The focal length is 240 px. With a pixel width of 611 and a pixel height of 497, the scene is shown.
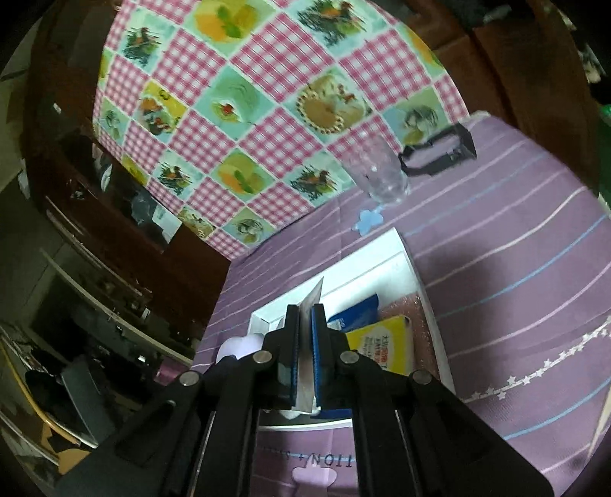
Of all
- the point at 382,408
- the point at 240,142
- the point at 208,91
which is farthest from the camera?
the point at 240,142

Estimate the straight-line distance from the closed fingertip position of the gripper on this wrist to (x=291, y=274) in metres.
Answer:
0.330

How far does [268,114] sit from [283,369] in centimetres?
41.1

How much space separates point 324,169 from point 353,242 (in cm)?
18.5

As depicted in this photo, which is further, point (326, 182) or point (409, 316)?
point (326, 182)

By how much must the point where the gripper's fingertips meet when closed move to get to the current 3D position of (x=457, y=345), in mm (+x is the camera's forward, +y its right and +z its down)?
(32, 134, 45)

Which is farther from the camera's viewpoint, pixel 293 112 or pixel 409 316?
pixel 293 112

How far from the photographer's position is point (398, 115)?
0.350m

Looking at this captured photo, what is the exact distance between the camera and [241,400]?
0.058m

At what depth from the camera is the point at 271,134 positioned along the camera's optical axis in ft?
1.313

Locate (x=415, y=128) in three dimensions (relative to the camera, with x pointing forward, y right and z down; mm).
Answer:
(368, 216, -236)

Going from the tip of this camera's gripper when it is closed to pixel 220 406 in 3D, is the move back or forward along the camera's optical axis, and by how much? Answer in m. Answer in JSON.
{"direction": "back", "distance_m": 0.075}

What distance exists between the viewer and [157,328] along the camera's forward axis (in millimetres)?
2069

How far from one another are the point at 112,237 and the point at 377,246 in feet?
3.696

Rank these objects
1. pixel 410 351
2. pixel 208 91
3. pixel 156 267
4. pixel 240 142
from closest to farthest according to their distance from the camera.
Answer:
pixel 410 351
pixel 208 91
pixel 240 142
pixel 156 267

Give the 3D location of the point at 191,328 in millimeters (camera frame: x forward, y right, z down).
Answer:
(1408, -757, 515)

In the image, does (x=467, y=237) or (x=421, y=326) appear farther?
(x=467, y=237)

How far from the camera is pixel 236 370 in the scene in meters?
0.072

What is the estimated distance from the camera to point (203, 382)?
0.220ft

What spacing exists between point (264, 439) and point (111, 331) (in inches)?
147.74

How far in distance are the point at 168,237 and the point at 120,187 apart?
30.1cm

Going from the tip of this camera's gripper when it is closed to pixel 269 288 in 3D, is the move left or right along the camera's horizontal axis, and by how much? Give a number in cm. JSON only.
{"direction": "left", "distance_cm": 7.1}

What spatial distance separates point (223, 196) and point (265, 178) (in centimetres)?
12.8

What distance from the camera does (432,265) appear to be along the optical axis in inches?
9.24

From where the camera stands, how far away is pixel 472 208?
0.226m

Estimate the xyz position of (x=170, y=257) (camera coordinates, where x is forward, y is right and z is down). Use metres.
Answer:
(0.848, -0.535, 0.023)

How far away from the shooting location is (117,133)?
396 millimetres
